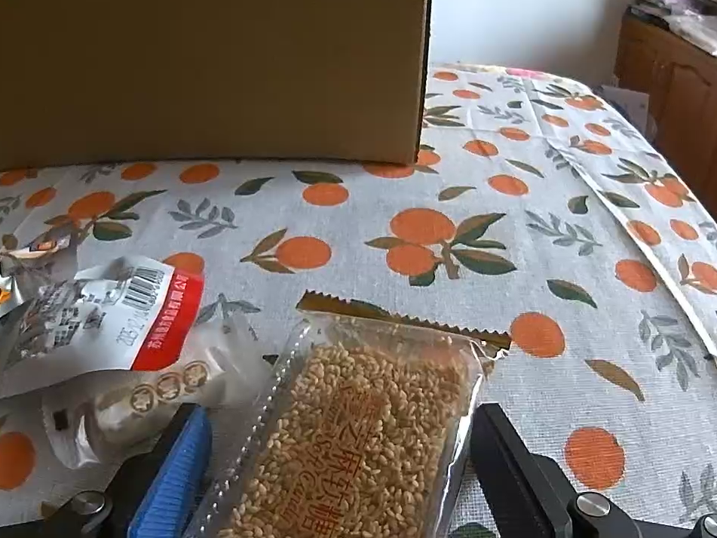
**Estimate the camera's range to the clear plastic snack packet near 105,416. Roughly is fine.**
Around 11 centimeters

